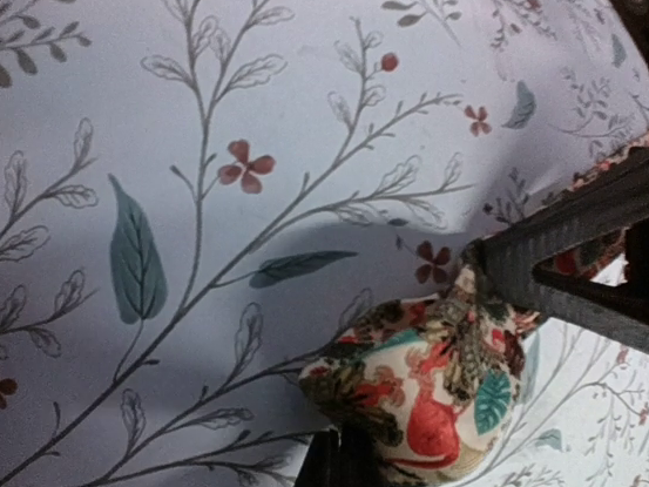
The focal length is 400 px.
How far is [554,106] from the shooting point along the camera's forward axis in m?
0.148

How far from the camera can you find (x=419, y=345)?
87 millimetres

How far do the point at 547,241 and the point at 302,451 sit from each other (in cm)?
9.3

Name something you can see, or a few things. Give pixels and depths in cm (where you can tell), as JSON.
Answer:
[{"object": "worktop", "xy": [143, 144], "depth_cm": 8.9}, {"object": "tie", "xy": [419, 392]}]

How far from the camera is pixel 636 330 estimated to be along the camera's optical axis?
94 mm

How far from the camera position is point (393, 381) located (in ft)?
0.274

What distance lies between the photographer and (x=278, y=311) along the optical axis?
10.1cm

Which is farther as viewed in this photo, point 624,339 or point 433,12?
point 433,12

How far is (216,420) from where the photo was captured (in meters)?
0.094

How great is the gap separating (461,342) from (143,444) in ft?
0.276

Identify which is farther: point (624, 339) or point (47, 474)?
point (624, 339)

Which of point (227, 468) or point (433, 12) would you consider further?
point (433, 12)

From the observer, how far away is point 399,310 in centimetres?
9.7

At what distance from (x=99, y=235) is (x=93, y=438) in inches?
2.01

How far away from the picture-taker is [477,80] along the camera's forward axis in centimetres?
13.0

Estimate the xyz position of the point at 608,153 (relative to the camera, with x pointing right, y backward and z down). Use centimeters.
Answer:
(14.5, -16.6, -4.7)

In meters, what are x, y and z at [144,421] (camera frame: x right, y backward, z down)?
(-0.045, -0.087, 0.044)

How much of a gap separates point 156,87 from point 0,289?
0.208 ft
